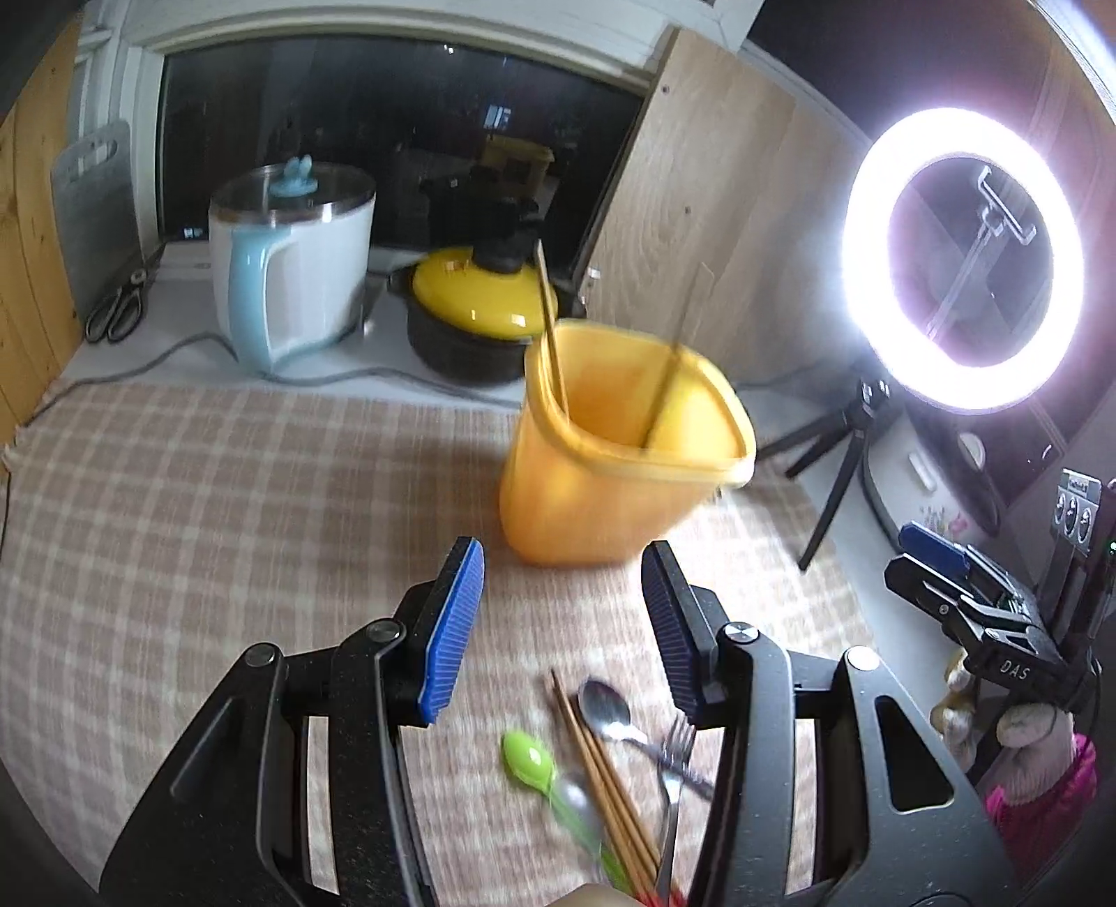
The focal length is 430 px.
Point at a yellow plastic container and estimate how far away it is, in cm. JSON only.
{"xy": [614, 454], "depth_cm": 20.4}
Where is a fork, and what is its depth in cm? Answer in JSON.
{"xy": [674, 768], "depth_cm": 22.5}
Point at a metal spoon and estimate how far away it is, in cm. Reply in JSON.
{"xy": [607, 709], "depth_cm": 24.2}
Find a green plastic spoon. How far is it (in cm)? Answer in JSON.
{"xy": [531, 761], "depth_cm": 20.6}
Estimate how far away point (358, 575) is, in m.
0.254
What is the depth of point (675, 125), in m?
0.349
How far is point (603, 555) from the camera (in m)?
0.308
